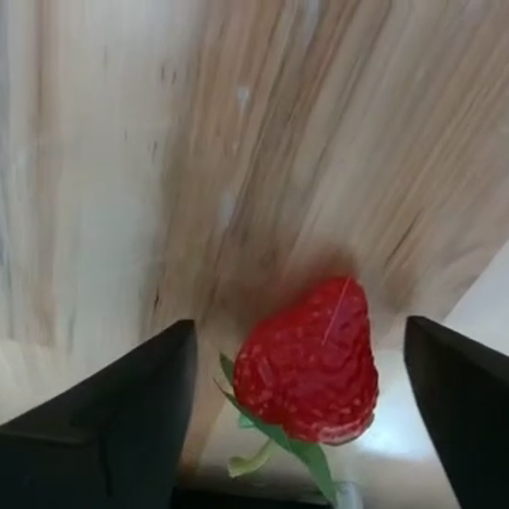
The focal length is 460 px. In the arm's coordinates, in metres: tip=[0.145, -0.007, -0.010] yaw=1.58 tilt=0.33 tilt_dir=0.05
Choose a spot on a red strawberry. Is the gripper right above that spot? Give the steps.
Red strawberry: at (304, 364)
Where the gripper would land: (298, 339)
Gap right in the picture ≈ 0.000 m
Gap up in the picture ≈ 0.009 m (as if seen from straight overhead; perspective puts the point's pixel below the landing spot)
Picture right, in the arm's axes = (cos(yaw), sin(yaw)) = (cos(1.58), sin(1.58)) = (-0.009, 1.000)
Picture up, in the arm's axes = (-sin(yaw), cos(yaw)) = (-1.000, -0.009)
Move = gap right × picture right + gap up × picture up = 0.000 × (-0.009, 1.000) + 0.009 × (-1.000, -0.009) = (-0.009, 0.000) m
Target = tip + move = (0.145, -0.007) + (-0.009, 0.000) = (0.136, -0.007) m
Distance to move = √((-0.009)² + 0.000²) = 0.009 m
Lined up (within 0.02 m)? 0.009 < 0.02, so yes
